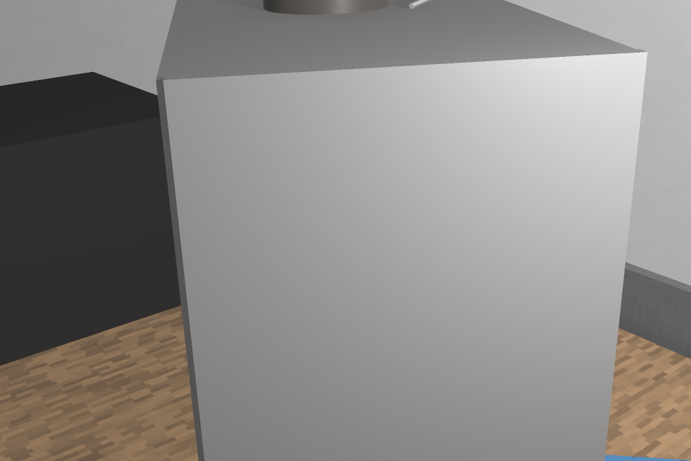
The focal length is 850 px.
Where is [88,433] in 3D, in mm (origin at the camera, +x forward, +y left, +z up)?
(1103, 333, -264)

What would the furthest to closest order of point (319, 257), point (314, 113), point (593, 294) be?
1. point (593, 294)
2. point (319, 257)
3. point (314, 113)

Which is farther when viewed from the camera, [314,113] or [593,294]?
[593,294]

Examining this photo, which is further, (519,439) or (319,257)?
(519,439)

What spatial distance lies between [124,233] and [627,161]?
1.472 metres

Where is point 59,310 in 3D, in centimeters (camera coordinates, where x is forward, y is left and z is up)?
(173.4, 58.4, -16.4)

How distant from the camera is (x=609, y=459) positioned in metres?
0.958

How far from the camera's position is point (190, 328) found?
43.1cm

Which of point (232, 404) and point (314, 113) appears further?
point (232, 404)

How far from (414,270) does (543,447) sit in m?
0.143

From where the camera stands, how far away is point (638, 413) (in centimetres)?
111.1

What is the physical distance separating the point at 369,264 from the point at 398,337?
0.046 m

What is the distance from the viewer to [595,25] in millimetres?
2633

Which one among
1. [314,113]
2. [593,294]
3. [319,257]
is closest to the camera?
[314,113]

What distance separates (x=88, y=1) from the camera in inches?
144.26

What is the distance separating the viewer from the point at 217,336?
0.435 m

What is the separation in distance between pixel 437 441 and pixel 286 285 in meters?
0.132

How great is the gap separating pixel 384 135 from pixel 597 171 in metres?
0.114

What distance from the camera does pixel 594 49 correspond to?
0.426m

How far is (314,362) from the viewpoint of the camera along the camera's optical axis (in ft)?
1.475

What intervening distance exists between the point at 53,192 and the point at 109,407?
638mm

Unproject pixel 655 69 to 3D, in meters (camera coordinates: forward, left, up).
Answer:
(2.589, -0.944, 0.490)

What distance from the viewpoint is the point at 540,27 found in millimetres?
496
